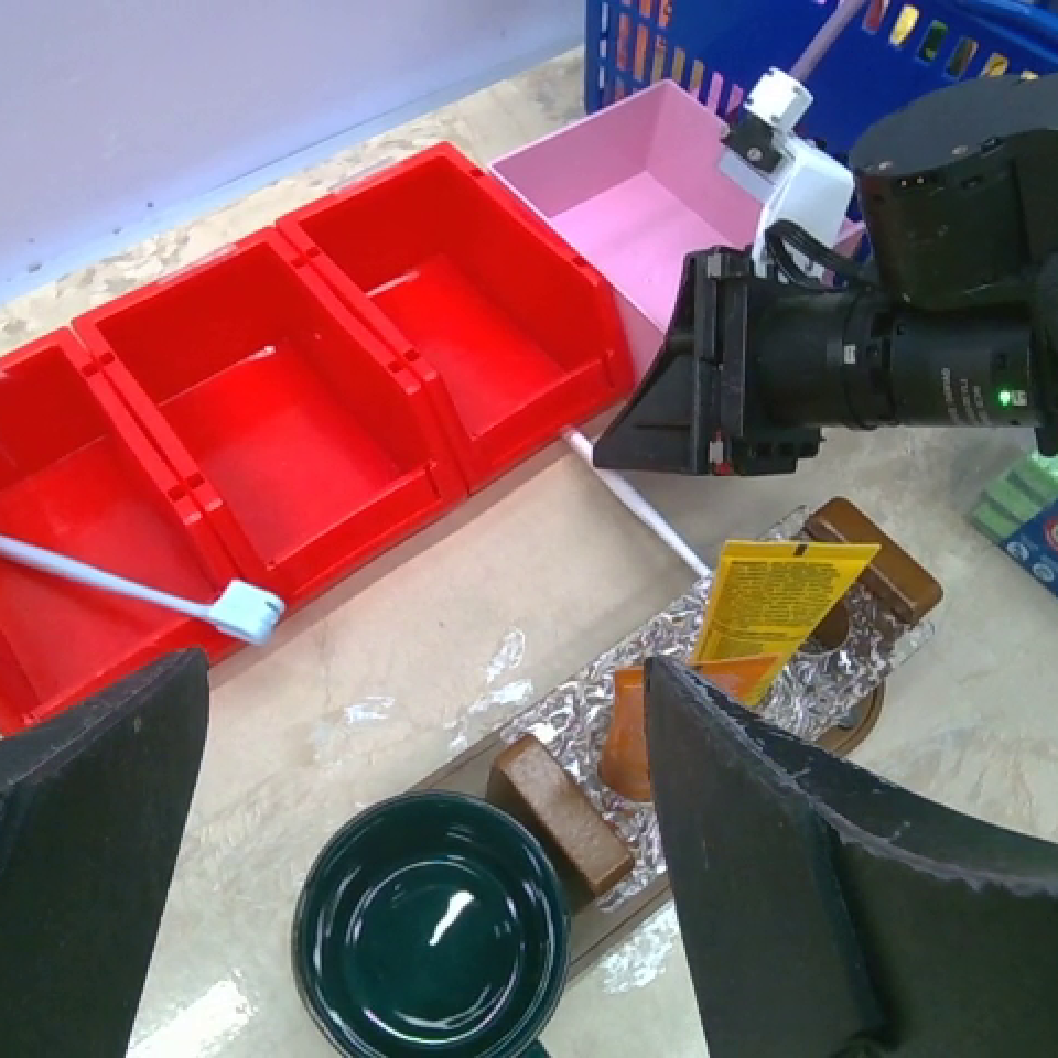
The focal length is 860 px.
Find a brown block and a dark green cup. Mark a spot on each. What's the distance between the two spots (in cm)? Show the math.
Brown block: pixel (527, 783), depth ≈ 30.3 cm
Dark green cup: pixel (428, 948), depth ≈ 33.0 cm
Offset in the image plane ≈ 8.1 cm
Depth offset = 33.0 - 30.3 = 2.7 cm
Total distance = √(offset in the image plane² + depth offset²) = √(8.1² + 2.7²) = 8.5 cm
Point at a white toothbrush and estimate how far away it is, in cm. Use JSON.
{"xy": [247, 611], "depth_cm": 37.7}
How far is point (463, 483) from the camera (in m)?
0.447
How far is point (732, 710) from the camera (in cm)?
11.4
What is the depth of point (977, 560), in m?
0.473
